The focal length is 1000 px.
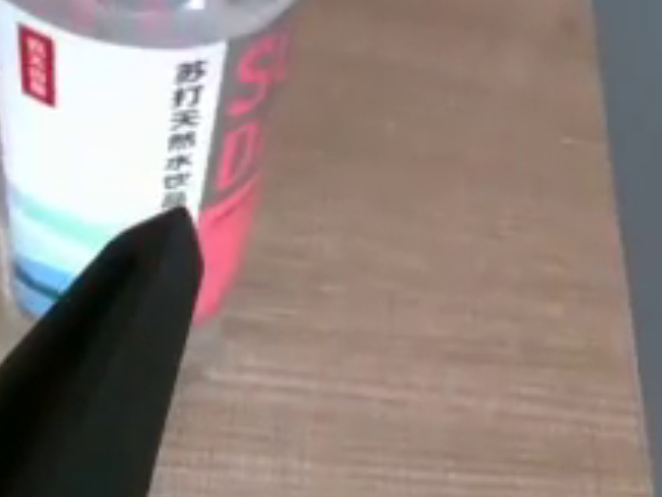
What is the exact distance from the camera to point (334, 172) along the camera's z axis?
33.2 centimetres

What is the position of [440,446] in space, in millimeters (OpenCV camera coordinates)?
(34, 60, 297)

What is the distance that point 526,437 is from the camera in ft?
0.999

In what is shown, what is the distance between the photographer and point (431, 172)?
340 millimetres

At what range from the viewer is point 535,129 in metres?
0.362

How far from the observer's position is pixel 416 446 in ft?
0.969

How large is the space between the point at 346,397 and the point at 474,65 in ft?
0.455

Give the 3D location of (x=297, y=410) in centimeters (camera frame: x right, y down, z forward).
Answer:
(-0.9, 4.7, 29.3)

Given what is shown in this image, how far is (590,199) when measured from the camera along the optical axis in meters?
0.355

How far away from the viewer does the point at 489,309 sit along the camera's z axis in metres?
0.324

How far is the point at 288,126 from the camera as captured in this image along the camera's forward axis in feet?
1.113

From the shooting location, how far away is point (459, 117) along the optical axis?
35.3 cm

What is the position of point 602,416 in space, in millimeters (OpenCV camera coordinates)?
(89, 55, 314)
